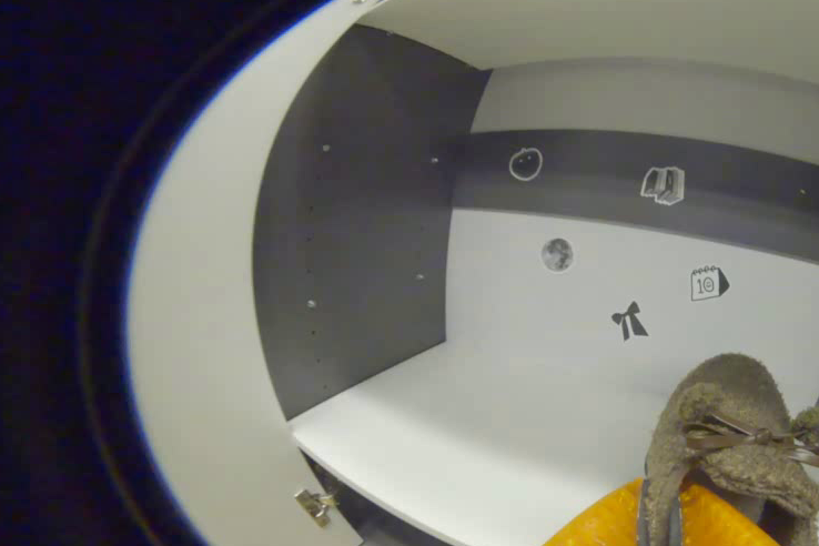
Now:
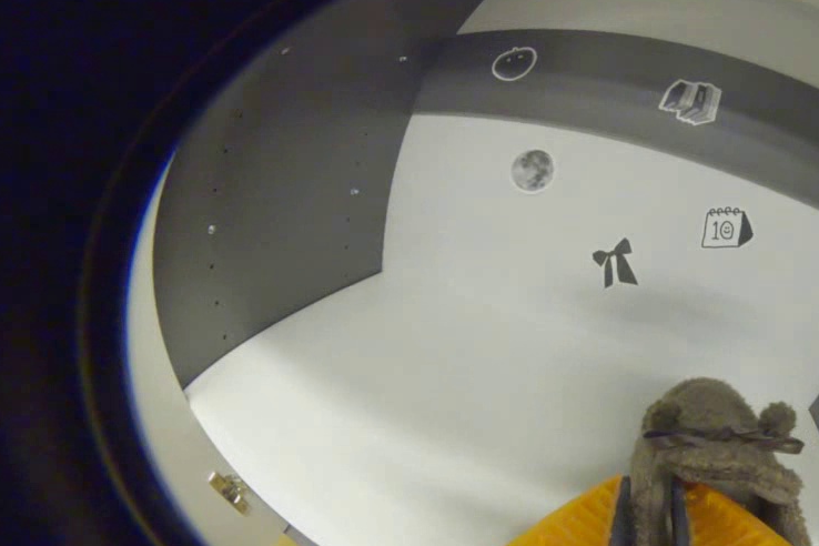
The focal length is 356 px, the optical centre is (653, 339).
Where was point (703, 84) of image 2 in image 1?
[669, 169]
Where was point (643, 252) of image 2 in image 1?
[648, 310]
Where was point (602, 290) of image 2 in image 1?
[622, 343]
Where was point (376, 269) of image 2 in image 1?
[443, 338]
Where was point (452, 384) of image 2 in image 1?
[514, 418]
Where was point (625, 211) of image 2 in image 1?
[630, 280]
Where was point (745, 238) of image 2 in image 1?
[723, 288]
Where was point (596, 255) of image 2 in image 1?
[614, 317]
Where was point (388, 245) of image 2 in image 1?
[450, 319]
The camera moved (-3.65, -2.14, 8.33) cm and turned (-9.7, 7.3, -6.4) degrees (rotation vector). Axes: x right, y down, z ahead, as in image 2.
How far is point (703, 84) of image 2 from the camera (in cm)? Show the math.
Same point in image 1: (669, 169)
Lens distortion: too large to triangulate
Depth ~ 20.7 cm
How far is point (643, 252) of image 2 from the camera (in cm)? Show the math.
Same point in image 1: (648, 310)
Lens distortion: too large to triangulate
Depth ~ 28.6 cm
